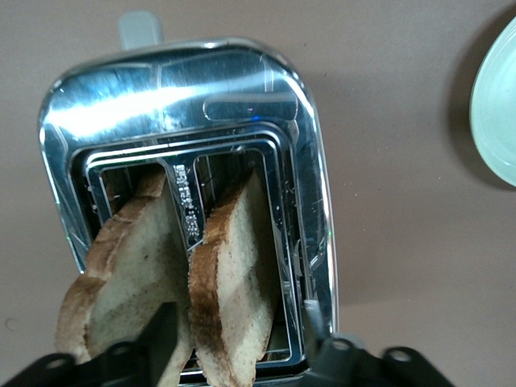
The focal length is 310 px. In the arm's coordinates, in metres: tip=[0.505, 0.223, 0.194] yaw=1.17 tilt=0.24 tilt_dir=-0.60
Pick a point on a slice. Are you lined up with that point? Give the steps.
Slice: at (234, 282)
Going straight down, the gripper lands at: (240, 315)
Offset right in the image ≈ -0.002 m
Offset up in the image ≈ 0.021 m
Image right, in the arm's axes = (cos(yaw), sin(yaw)) = (cos(1.17), sin(1.17)) = (0.390, 0.921)
Image up, in the arm's axes = (-sin(yaw), cos(yaw)) = (-0.921, 0.390)
Move = offset right * image right + offset up * image up = -0.002 * (0.390, 0.921) + 0.021 * (-0.921, 0.390) = (-0.020, 0.006) m
New position = tip + move = (0.505, 0.223) + (-0.020, 0.006) = (0.485, 0.229) m
Distance to move = sqrt((-0.020)^2 + 0.006^2) = 0.021 m
Lined up (within 0.02 m)? 0.021 >= 0.02, so no
